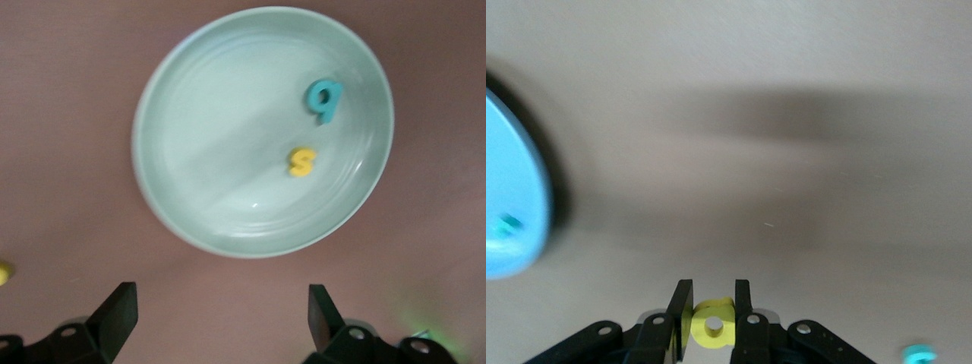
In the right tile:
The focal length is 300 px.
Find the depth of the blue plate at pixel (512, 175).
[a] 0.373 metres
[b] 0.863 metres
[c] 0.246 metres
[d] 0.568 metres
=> [c]
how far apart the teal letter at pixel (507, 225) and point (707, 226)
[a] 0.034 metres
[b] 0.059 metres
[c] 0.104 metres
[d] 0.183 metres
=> [d]
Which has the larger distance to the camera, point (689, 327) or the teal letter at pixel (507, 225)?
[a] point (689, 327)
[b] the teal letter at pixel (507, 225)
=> [b]
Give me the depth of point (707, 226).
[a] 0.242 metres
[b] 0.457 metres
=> [a]
